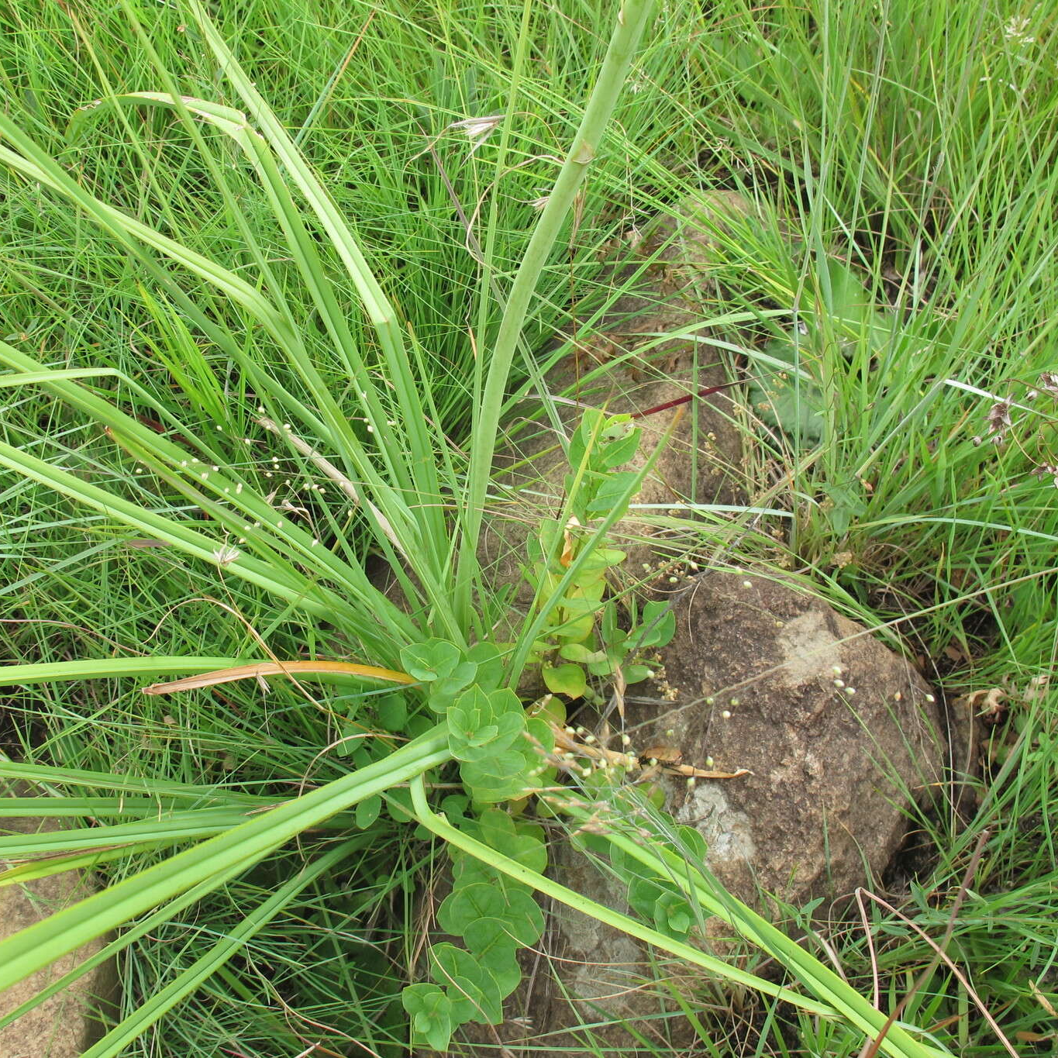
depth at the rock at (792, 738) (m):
0.733
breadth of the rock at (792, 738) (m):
0.220
